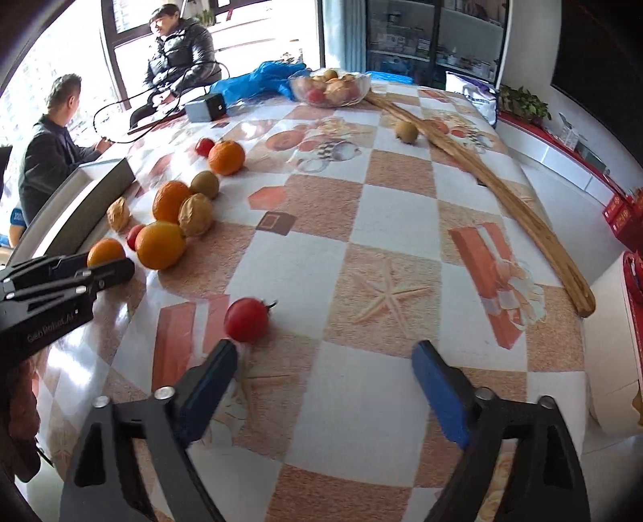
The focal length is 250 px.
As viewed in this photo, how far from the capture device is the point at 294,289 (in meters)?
0.139

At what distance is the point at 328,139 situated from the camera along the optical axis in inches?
9.37

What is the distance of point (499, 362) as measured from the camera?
4.25 inches

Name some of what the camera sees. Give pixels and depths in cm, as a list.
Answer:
- long wooden stick (483, 176): 18.8 cm
- small red tomato (246, 320): 11.2 cm

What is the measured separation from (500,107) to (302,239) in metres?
2.040

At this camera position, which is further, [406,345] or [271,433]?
[406,345]

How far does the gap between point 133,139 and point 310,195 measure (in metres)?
0.441

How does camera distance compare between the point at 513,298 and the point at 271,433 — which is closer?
the point at 271,433

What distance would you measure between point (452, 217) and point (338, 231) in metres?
0.090

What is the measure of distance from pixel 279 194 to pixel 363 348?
132 millimetres

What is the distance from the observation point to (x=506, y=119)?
1082mm

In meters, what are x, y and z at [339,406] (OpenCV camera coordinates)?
(0.007, 0.062, 0.104)

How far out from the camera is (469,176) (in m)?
0.202

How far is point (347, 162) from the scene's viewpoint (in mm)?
210

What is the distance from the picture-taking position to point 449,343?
0.118 metres

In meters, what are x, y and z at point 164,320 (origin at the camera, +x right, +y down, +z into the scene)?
(-0.099, 0.028, 0.129)

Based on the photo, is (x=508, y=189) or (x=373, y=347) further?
(x=508, y=189)

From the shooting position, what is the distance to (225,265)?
150 millimetres
